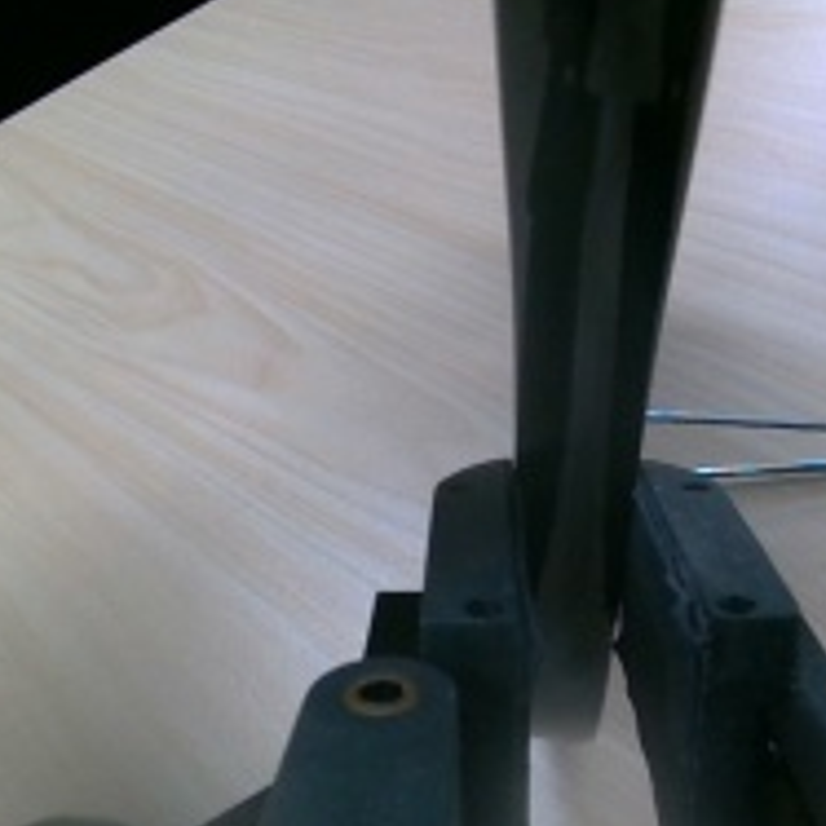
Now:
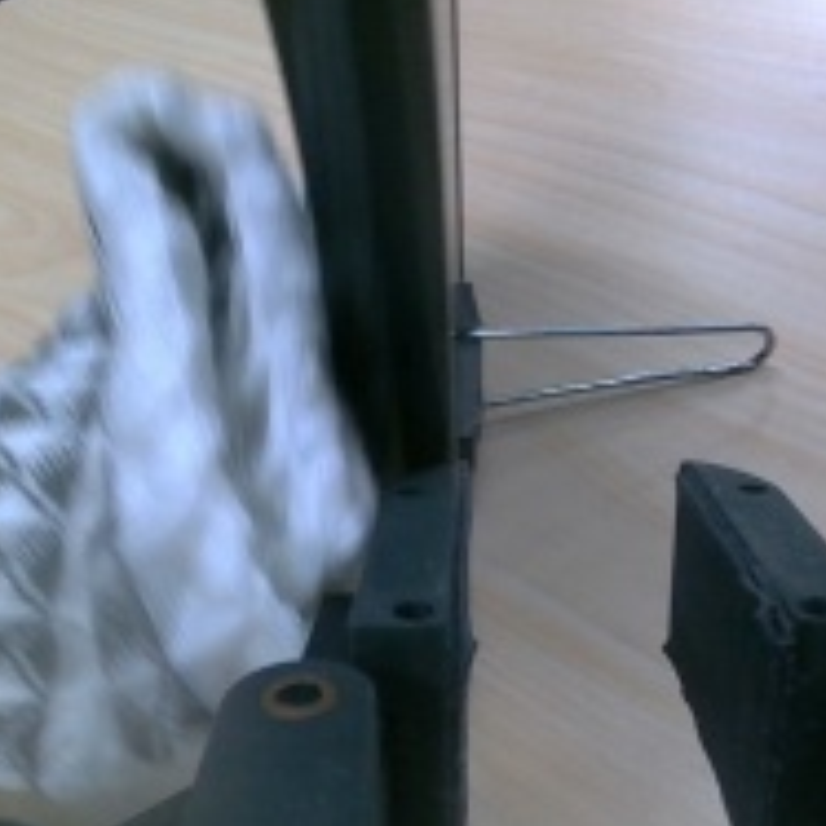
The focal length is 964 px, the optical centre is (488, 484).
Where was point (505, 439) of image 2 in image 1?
hidden
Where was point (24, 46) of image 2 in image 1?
[137, 101]
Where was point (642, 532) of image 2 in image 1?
hidden
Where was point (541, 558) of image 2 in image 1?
hidden
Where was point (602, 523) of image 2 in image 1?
hidden
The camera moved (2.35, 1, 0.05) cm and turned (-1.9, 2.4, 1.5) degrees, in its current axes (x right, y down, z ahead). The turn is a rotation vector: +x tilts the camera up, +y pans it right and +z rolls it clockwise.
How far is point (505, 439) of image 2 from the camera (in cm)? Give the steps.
Match in image 1: hidden, so can't triangulate
Depth by eye ≈ 22.9 cm
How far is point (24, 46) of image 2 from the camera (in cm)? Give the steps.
Match in image 1: (137, 101)
Lens distortion: small
Without the rotation = (137, 101) rotated by (1.9, -2.4, -1.5) degrees = (75, 67)
Parallax in x = 75 - 24 = 51 px
Pixels from centre = 75 - 488 = -413 px
Depth = (focal length · move right - pixels from centre · move ahead) / parallax = (964 · 2.35 - (-413) · 0.05) / 51 = (2265.4 - (-20.65)) / 51 = 2286.05 / 51 = 44.8 cm
